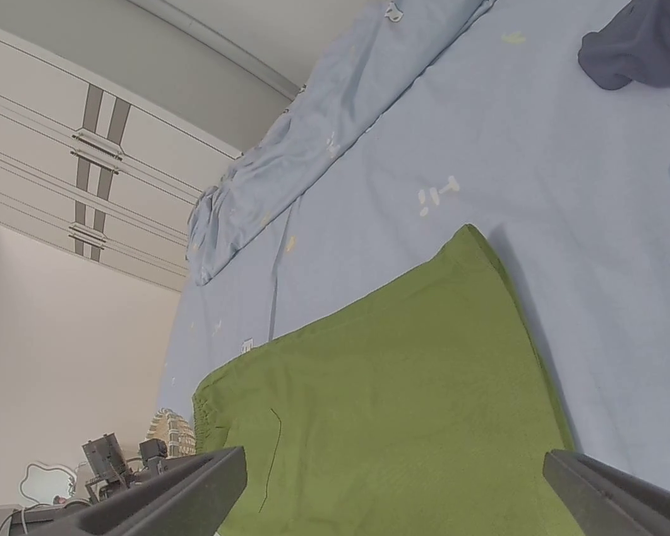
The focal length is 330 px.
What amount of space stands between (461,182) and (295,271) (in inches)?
11.25

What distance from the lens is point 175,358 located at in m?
1.019

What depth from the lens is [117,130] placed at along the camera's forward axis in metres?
1.169

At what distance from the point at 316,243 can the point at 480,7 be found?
0.431 metres

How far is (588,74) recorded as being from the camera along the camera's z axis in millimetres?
204

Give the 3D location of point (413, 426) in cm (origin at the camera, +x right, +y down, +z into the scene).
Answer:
(5.4, 11.3, 21.2)

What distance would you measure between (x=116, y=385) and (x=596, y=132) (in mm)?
3362

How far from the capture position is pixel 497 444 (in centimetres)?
15.9

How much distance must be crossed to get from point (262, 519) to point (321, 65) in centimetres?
81.6

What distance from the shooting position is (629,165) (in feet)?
0.531

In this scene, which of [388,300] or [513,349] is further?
[388,300]

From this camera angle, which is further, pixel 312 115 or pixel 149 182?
pixel 149 182

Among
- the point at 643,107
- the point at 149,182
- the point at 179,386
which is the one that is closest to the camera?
the point at 643,107

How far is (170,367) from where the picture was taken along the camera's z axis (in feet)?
3.467

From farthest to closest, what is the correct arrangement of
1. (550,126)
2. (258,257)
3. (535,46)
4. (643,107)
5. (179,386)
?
(179,386) > (258,257) > (535,46) > (550,126) > (643,107)

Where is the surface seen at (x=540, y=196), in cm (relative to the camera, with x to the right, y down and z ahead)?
(15.2, -5.7, 21.3)

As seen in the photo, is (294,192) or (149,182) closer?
(294,192)

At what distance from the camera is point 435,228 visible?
11.52 inches

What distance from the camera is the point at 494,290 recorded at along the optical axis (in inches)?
8.19

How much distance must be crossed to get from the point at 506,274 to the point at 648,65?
0.638 feet

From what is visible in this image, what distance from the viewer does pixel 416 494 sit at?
180 millimetres

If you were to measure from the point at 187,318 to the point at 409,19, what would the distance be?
40.77 inches

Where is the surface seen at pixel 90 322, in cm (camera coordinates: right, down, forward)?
(-195.0, 38.5, 229.2)
